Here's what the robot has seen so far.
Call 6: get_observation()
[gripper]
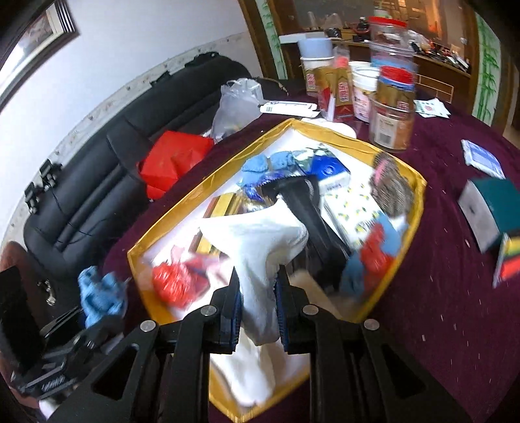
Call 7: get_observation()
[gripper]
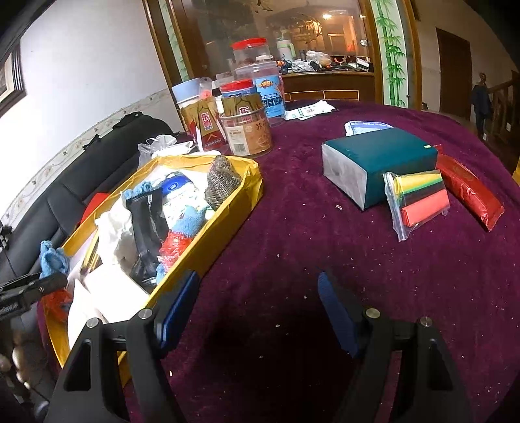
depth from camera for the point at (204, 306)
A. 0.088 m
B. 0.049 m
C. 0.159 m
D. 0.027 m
C
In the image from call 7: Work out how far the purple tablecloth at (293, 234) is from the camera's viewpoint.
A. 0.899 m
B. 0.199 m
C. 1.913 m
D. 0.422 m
B
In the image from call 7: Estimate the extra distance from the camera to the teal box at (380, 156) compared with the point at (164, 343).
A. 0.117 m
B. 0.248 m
A
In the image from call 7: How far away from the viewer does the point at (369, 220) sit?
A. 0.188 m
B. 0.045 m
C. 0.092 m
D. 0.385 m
A
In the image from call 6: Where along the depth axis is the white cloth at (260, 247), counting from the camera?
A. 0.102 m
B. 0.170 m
A
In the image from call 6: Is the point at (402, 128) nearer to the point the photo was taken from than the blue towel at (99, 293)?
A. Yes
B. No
B
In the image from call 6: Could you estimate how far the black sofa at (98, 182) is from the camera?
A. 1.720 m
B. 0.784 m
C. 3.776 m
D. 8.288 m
B
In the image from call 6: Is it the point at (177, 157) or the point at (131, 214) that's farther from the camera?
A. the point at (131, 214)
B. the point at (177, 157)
A
